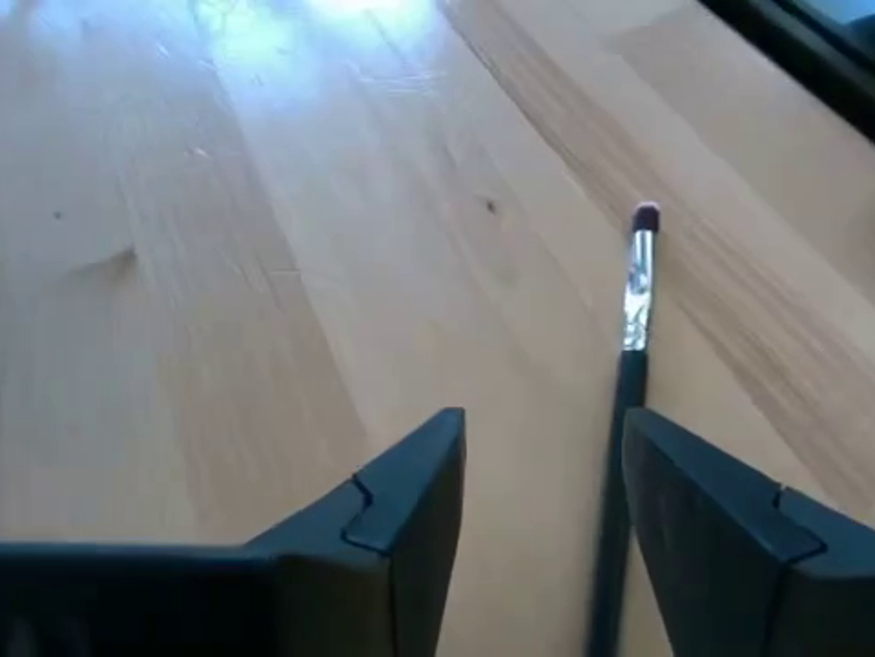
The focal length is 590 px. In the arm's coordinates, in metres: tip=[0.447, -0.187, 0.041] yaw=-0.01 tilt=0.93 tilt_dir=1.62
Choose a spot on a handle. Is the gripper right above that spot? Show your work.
Handle: pixel (626, 395)
Spot straight below the gripper: (536, 508)
Error right in the picture ≈ 0.026 m
Error up in the picture ≈ 0.028 m
Picture right, in the arm's axes = (cos(yaw), sin(yaw)) = (cos(-0.01), sin(-0.01)) = (1.000, -0.010)
Picture up, in the arm's axes = (-sin(yaw), cos(yaw)) = (0.010, 1.000)
Move = error right * picture right + error up * picture up = 0.026 * (1.000, -0.010) + 0.028 * (0.010, 1.000) = (0.026, 0.028) m
Goal = tip + move = (0.447, -0.187) + (0.026, 0.028) = (0.473, -0.159) m
Length of the move = sqrt(0.026^2 + 0.028^2) = 0.038 m
Lined up (within 0.02 m)? 0.038 >= 0.02, so no
